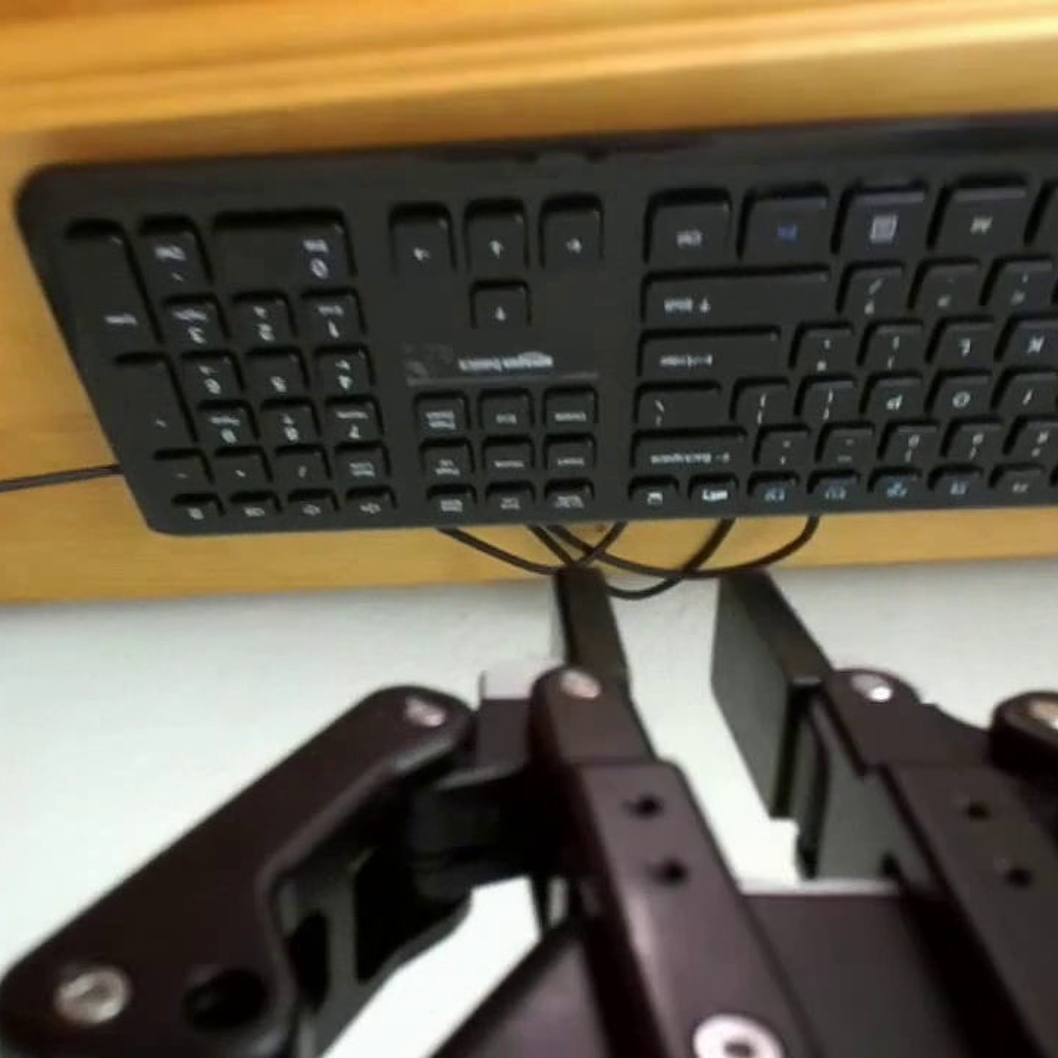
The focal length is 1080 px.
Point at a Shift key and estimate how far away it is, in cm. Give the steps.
Position in the image: (756, 299)
Opposite edges: (646, 306), (832, 294)
Size in pixels = sqrt((832 - 646)^2 + (306 - 294)^2) = 186 px
True size: about 4.9 cm
Depth = focal length * true size / size in pixels = 1080 * 4.9 / 186 = 28.5 cm
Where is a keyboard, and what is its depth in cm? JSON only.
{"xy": [1036, 310], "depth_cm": 28.7}
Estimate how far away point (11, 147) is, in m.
0.273
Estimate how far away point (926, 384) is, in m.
0.312
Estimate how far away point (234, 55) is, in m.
0.261
